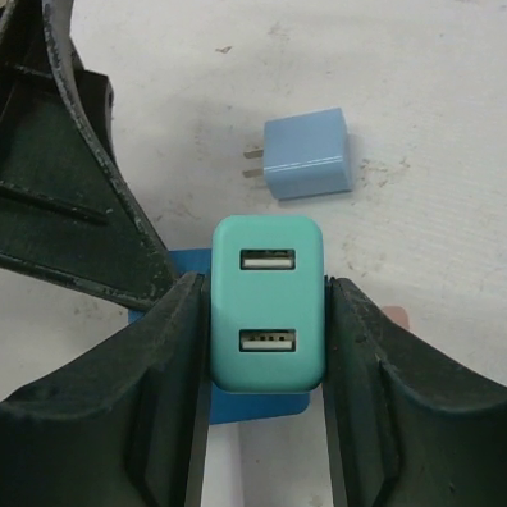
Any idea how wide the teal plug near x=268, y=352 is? Approx. 2.5 cm
